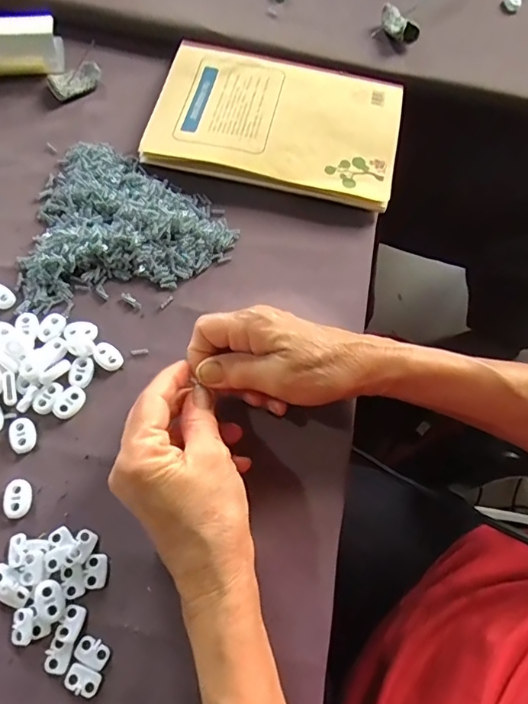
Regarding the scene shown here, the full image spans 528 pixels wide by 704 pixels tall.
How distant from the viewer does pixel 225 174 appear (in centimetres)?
40.3

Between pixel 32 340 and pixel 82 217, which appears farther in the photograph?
pixel 82 217

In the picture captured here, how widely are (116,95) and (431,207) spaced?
0.404 metres

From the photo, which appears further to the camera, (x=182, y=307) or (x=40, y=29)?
(x=40, y=29)

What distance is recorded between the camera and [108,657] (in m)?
0.273

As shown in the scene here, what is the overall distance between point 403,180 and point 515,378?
15.60 inches

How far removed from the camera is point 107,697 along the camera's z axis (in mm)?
266

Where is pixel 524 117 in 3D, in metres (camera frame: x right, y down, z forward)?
(0.251, -0.226, 0.472)

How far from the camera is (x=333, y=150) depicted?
41.2cm

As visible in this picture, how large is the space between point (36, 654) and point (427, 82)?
0.543 metres

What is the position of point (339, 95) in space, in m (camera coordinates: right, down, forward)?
(0.067, -0.229, 0.437)

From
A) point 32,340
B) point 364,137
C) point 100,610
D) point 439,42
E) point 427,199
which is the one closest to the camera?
point 100,610

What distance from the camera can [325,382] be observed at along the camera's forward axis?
0.281 meters

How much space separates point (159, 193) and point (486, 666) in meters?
0.385

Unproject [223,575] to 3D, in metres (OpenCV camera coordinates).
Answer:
(-0.020, 0.107, 0.235)

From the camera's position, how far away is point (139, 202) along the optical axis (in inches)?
14.87

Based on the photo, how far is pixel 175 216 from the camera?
0.379 metres

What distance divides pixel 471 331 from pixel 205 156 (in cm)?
70.9

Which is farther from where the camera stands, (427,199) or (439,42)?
(427,199)

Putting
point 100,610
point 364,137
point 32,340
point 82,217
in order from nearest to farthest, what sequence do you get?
1. point 100,610
2. point 32,340
3. point 82,217
4. point 364,137

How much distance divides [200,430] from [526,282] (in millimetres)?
604

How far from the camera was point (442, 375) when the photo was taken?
0.954 feet

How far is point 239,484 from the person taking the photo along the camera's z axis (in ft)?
0.856
